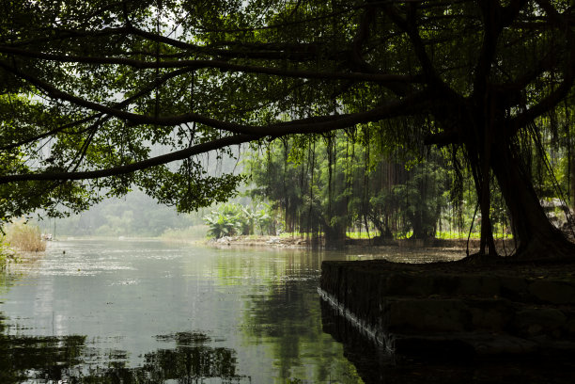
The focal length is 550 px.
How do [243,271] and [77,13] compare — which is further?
[243,271]

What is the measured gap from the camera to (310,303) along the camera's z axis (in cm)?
1066

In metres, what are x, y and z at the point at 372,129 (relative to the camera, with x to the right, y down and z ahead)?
(2.45, -1.80, 15.76)

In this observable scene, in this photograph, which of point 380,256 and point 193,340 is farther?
point 380,256

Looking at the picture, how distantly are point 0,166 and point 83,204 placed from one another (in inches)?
86.3

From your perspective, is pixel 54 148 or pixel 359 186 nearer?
pixel 54 148

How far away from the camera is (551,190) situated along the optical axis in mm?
25672

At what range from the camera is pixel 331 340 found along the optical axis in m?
6.88

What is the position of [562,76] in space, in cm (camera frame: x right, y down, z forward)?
(502, -210, 1002)

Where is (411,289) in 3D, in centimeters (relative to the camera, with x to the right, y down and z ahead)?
(139, 109, 615)

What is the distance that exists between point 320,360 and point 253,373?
0.88 meters

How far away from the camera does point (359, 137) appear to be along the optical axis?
16.0 metres

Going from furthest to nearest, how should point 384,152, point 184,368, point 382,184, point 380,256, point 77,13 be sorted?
point 382,184 > point 380,256 > point 384,152 > point 77,13 > point 184,368

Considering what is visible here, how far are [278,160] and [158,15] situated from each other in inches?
1608

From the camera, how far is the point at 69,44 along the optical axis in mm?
10094

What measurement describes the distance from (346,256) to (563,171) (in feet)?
39.0

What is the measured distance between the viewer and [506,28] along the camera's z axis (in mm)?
11820

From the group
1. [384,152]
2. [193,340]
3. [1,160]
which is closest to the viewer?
[193,340]

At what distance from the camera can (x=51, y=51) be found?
9352 millimetres

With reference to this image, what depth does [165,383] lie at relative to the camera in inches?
187

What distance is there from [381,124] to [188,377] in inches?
421

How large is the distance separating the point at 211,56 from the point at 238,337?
500cm

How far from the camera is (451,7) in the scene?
11203 mm
